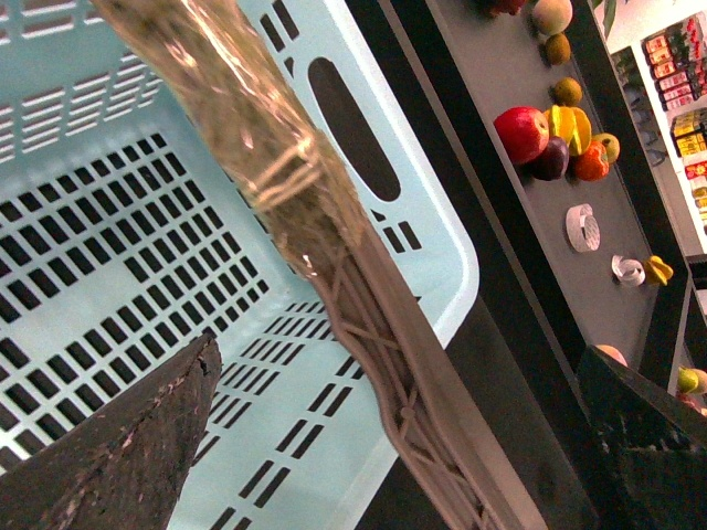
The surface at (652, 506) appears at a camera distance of 8 cm.
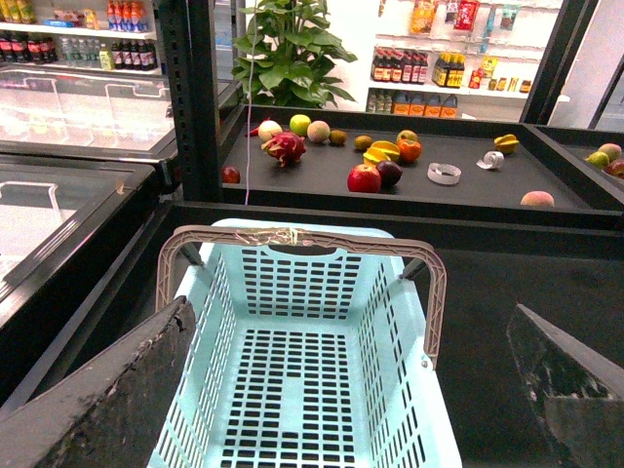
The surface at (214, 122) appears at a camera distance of 84 cm.
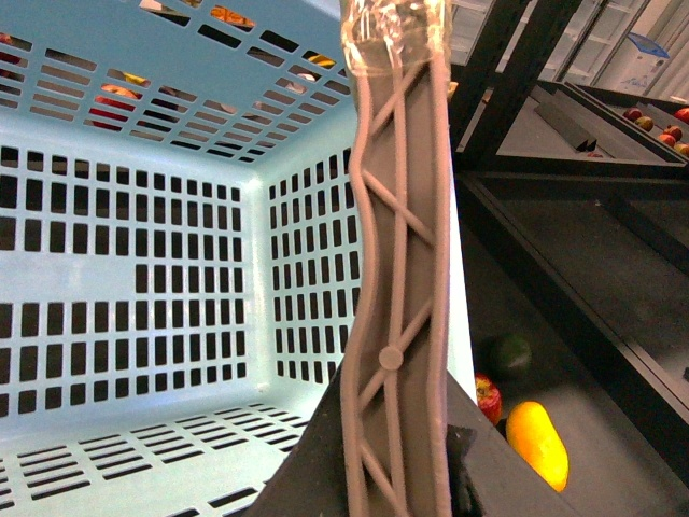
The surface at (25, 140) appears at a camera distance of 28 cm.
